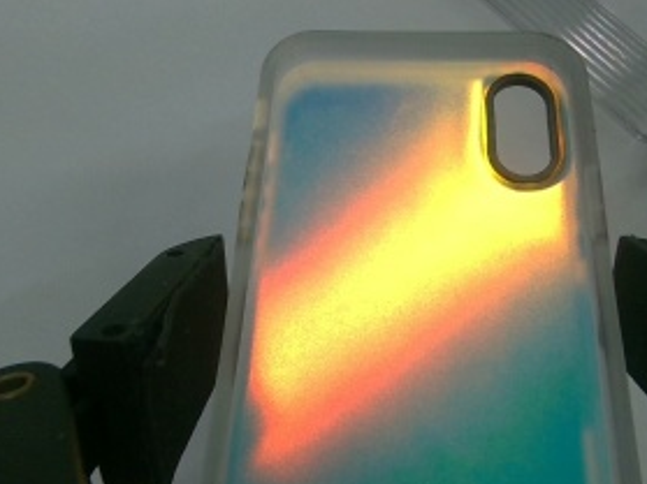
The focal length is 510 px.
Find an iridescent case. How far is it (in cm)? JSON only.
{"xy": [423, 418], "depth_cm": 8.3}
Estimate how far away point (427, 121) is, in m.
0.097
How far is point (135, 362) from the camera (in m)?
0.067
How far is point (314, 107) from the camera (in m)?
0.098
